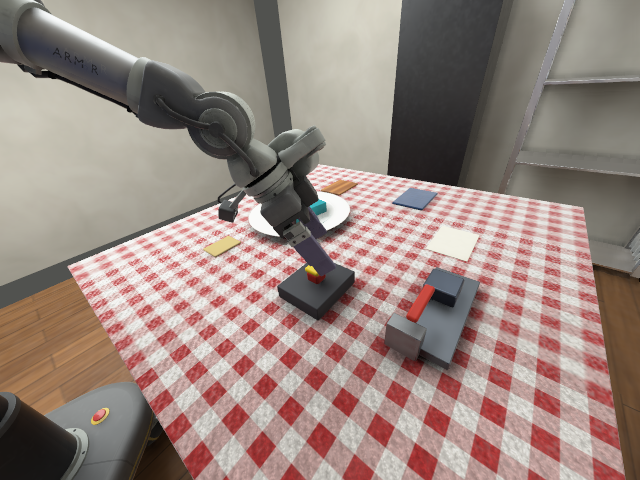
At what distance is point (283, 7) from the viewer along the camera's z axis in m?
2.321

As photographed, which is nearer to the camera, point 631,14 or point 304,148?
point 304,148

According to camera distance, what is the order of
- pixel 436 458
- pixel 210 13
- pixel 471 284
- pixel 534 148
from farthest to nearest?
pixel 210 13, pixel 534 148, pixel 471 284, pixel 436 458

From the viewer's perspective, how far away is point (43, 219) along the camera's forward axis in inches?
73.73

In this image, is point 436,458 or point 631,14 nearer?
point 436,458

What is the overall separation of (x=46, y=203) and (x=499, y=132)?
3396 millimetres

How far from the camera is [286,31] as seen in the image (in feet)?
7.916

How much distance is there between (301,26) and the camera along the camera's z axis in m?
2.297

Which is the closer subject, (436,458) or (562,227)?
(436,458)

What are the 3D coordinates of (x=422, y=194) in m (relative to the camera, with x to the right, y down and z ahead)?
(0.348, -0.155, 0.833)

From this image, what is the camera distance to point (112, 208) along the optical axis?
7.158 feet

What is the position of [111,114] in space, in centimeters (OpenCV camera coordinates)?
(-169.6, -102.1, 199.5)

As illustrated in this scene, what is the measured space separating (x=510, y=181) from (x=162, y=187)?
10.046 feet

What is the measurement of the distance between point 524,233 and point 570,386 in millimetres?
407

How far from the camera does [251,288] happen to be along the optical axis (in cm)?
51.1

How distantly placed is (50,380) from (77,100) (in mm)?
1905

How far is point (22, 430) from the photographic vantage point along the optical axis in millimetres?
573

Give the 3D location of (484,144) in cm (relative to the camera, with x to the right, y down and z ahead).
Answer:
(123.4, -71.7, 184.0)

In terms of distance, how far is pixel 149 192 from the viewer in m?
2.368

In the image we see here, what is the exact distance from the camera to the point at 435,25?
1464mm

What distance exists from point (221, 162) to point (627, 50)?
3.162m

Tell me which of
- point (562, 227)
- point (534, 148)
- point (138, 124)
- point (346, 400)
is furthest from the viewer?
point (138, 124)

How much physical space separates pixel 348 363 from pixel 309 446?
4.38 inches
